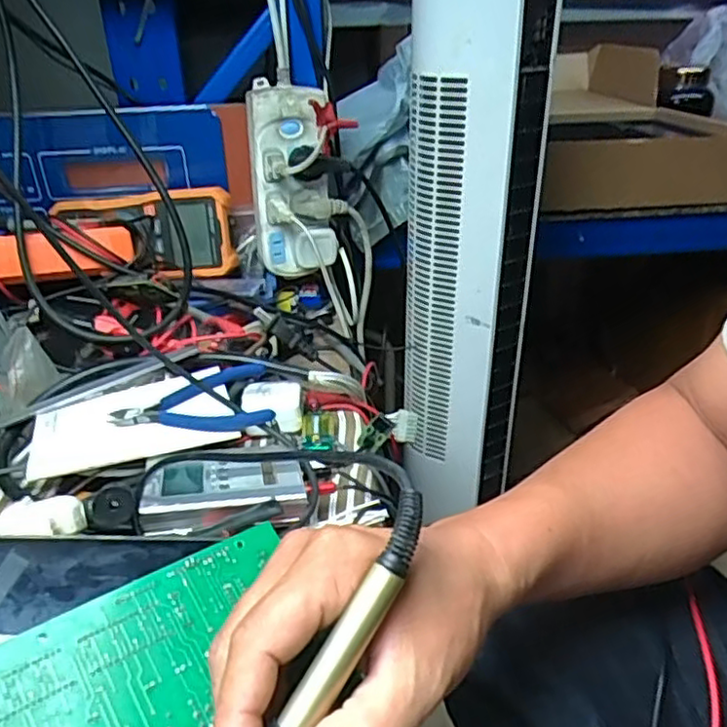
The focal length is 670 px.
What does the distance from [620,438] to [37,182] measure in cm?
57.6

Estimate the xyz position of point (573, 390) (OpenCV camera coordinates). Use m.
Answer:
(0.466, 0.060, 1.496)

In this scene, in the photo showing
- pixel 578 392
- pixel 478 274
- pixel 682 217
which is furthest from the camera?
pixel 578 392

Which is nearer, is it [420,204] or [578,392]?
[420,204]

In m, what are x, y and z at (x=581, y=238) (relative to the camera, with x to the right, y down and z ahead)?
(0.280, -0.161, 0.872)

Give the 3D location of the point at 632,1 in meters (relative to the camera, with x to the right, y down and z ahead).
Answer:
(0.464, -0.624, 1.181)

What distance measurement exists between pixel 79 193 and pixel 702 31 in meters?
1.106

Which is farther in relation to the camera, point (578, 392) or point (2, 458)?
point (578, 392)

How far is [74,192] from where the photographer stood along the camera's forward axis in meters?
0.660

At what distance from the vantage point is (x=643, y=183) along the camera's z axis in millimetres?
840

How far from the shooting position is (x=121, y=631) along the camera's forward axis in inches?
11.41

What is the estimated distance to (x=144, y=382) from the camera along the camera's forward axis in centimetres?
52.5

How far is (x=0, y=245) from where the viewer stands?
1.751ft

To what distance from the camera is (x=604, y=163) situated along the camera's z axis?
80.8 cm

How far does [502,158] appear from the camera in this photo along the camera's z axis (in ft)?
2.151

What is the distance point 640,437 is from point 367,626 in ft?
0.716

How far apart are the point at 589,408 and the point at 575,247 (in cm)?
72.2

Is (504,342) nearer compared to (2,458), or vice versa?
(2,458)

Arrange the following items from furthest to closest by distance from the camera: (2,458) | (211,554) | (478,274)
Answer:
(478,274) > (2,458) > (211,554)

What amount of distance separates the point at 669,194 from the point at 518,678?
690 millimetres

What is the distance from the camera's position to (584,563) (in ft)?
1.084

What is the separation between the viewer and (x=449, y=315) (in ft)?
2.592

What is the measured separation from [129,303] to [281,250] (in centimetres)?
17.6
